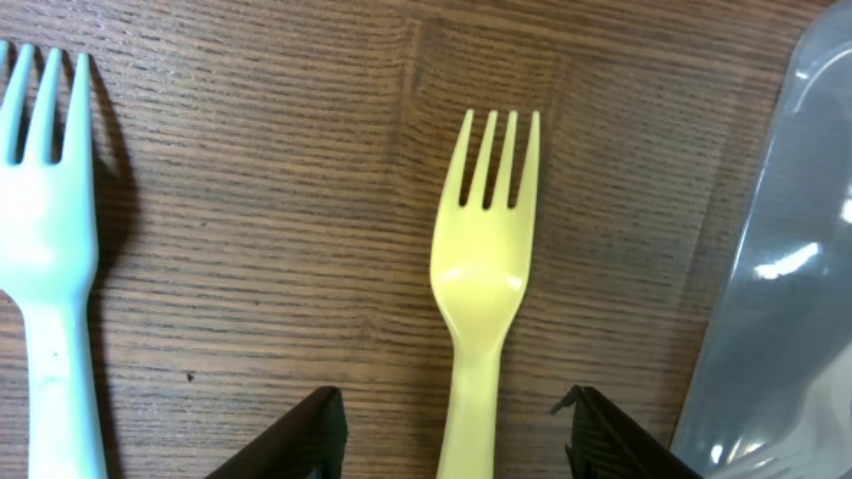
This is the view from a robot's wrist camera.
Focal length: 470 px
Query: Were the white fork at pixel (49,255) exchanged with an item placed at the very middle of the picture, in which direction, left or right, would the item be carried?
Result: left
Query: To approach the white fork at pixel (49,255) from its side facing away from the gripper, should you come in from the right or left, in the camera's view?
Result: left
